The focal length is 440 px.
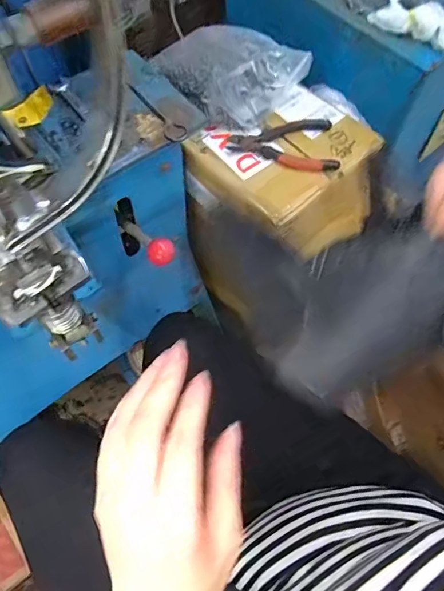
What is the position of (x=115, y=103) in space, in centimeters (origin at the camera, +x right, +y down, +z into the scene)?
(-7.0, -12.6, 28.6)

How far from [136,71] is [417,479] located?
0.61m

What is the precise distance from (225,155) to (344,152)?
0.17m

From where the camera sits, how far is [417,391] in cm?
58.2

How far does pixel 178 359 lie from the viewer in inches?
9.95

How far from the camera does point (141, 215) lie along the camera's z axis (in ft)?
2.03

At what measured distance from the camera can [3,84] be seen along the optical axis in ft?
0.70

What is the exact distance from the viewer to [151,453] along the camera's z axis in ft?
0.74

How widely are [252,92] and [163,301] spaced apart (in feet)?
1.19

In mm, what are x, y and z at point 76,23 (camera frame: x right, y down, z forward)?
(-79, -149, 239)

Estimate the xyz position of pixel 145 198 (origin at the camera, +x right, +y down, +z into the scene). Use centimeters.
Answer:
(-10.5, -13.4, 60.2)

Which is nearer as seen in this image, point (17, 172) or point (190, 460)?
point (190, 460)

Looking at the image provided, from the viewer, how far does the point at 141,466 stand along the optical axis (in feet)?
0.74

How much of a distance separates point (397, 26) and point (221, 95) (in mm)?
283

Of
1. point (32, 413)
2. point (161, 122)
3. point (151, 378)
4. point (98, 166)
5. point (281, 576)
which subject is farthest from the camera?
point (32, 413)

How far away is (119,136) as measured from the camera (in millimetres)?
303

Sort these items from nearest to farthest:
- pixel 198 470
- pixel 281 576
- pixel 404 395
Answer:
pixel 198 470 < pixel 281 576 < pixel 404 395

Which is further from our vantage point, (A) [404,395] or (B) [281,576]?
(A) [404,395]

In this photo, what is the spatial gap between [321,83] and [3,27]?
2.065ft

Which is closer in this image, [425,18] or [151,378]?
[151,378]

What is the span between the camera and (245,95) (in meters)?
0.61

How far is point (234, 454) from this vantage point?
0.825 ft

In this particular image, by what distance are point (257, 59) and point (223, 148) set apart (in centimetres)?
13.2
